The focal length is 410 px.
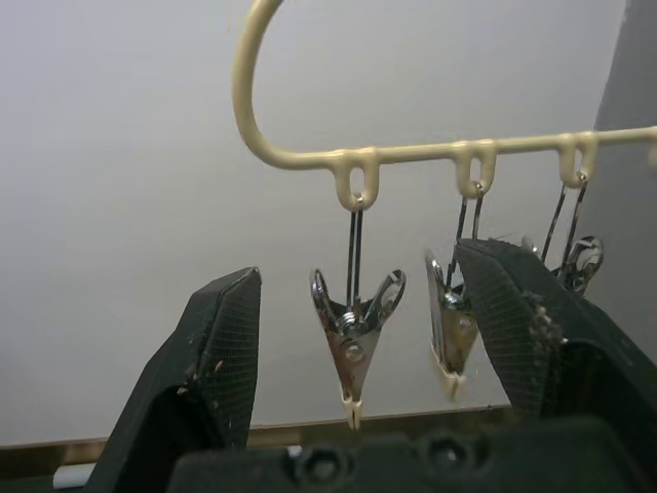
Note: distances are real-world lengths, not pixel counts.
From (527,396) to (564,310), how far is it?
0.057 feet

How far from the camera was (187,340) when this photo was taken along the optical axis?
0.232 feet

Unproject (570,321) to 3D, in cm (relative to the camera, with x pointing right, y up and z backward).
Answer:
(3.9, -1.2, -6.6)

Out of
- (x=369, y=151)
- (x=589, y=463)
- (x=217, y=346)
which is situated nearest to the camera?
(x=589, y=463)

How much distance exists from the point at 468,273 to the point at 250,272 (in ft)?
0.183

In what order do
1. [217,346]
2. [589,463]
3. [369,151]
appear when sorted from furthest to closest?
[369,151]
[217,346]
[589,463]

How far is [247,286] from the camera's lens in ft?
0.321

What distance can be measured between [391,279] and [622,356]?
0.141m

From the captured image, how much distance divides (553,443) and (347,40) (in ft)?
2.205

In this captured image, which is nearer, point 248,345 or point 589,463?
point 589,463

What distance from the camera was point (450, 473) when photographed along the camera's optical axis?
53 mm

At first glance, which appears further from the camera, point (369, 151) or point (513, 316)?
point (369, 151)

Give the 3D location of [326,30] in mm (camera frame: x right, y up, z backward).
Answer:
(-6, 336, -619)

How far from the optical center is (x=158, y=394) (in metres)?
0.063

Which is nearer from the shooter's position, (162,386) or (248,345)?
(162,386)

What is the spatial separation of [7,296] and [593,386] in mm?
920

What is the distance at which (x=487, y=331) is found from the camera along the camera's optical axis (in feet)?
0.295

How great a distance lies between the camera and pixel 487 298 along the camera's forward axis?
8.9cm

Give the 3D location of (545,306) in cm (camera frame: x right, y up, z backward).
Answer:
(3.7, -1.0, -6.9)

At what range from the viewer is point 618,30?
651mm

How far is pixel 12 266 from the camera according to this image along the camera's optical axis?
2.333ft

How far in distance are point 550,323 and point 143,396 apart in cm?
6.7

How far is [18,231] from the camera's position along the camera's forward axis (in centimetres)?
69.1
